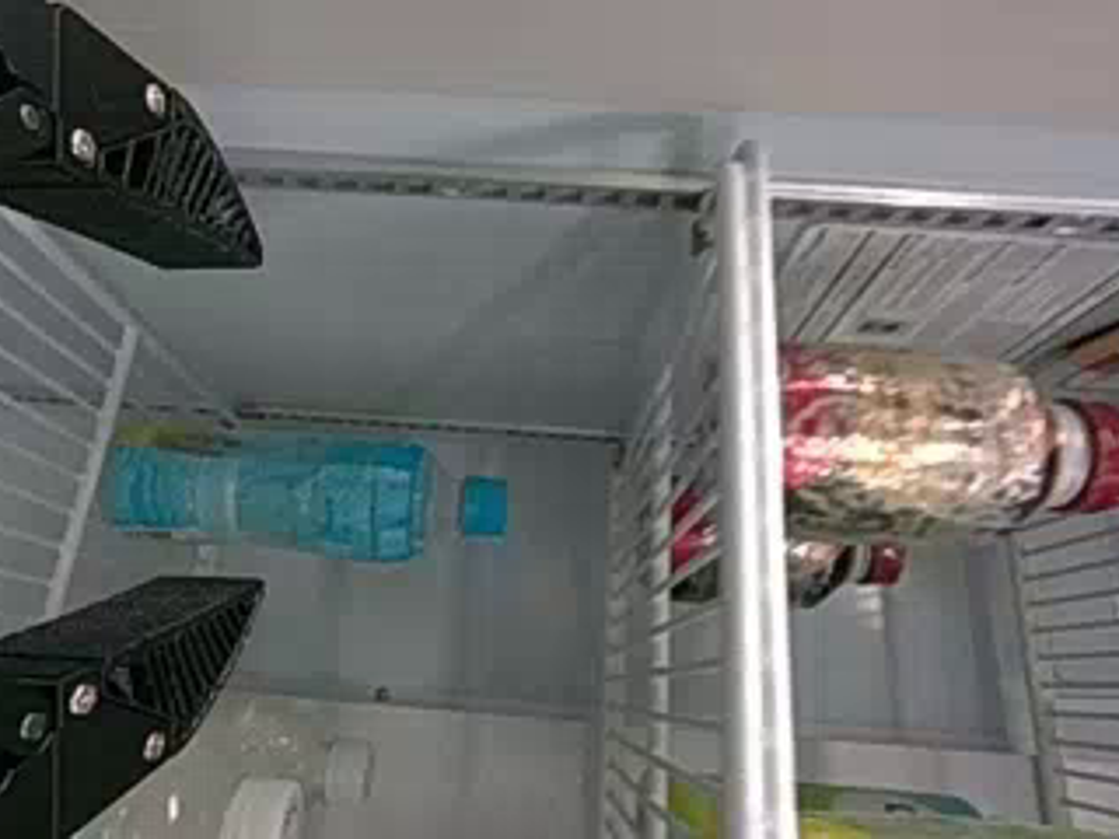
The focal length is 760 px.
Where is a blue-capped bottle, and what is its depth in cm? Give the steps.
Position in the image: (316, 494)
Opposite edges: (107, 479), (504, 511)
Size in pixels = √((504 - 107)² + (511 - 479)²) = 398 px
Physical size ≈ 19.9 cm
Distance = focal length · physical size / size in pixels = 760 · 19.9 / 398 = 38.0 cm
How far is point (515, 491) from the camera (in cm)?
55.5
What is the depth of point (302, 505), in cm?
37.2
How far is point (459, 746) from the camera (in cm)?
49.3
